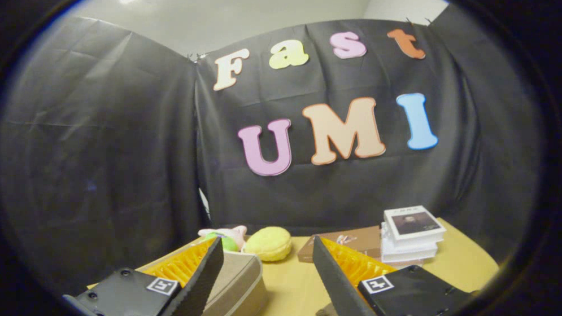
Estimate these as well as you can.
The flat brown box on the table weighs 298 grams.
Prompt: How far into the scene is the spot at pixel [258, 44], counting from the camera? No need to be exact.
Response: approx. 1050 mm

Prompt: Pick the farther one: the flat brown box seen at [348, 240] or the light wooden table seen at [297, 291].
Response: the flat brown box

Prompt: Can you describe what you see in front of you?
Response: A two-fingered gripper reaches over a light table holding a few soft toys and boxes, with big colourful letters on a dark backdrop behind it.

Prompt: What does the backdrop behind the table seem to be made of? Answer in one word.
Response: Fabric

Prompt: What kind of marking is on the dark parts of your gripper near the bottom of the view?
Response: Each side has a square black-and-white marker on it.

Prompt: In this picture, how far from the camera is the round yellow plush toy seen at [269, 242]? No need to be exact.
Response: approx. 564 mm

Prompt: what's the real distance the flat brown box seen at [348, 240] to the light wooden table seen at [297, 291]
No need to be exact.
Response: approx. 262 mm

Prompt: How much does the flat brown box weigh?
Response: The flat brown box weighs 298 grams.

